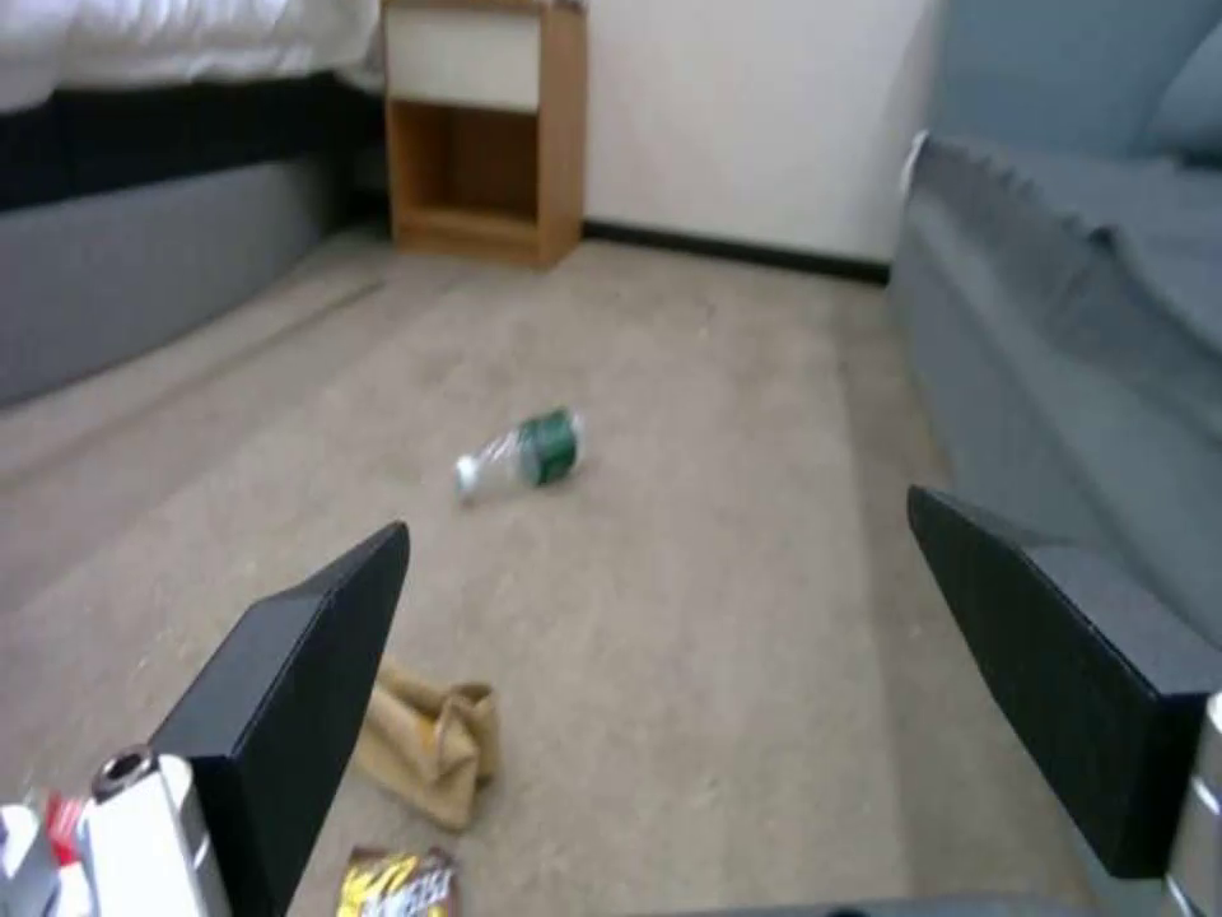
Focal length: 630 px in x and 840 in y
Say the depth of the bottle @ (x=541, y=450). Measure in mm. 745
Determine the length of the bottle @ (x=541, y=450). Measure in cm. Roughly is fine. 16
